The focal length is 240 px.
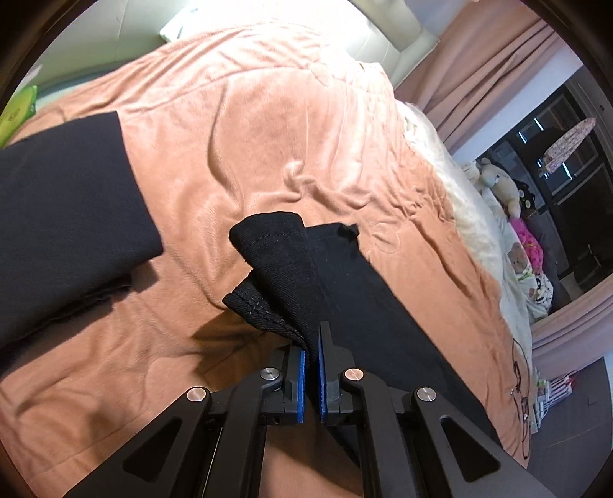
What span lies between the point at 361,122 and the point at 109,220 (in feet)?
1.492

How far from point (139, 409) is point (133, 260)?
0.350 feet

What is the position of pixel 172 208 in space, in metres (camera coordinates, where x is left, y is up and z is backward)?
(0.136, 0.057, -0.201)

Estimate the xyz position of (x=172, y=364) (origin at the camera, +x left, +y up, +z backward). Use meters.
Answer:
(0.103, -0.074, -0.144)

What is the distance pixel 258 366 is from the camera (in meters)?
0.185

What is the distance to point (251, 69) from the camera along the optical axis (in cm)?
23.8

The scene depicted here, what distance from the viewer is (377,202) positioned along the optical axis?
1.250 feet

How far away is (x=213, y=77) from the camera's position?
0.225 meters

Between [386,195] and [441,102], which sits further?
[441,102]

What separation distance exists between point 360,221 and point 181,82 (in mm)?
348

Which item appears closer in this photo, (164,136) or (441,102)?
(164,136)

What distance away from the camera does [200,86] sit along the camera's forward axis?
22.4 cm

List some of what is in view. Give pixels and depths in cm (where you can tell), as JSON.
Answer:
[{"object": "folded dark garment", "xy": [58, 215]}, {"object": "peach blanket", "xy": [268, 134], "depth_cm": 27.5}]

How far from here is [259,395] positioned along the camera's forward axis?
0.067 meters

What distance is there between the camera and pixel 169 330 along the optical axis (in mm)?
153

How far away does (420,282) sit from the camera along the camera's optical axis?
14.66 inches

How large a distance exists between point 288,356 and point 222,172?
0.746 ft

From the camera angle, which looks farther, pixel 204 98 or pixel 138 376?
pixel 204 98
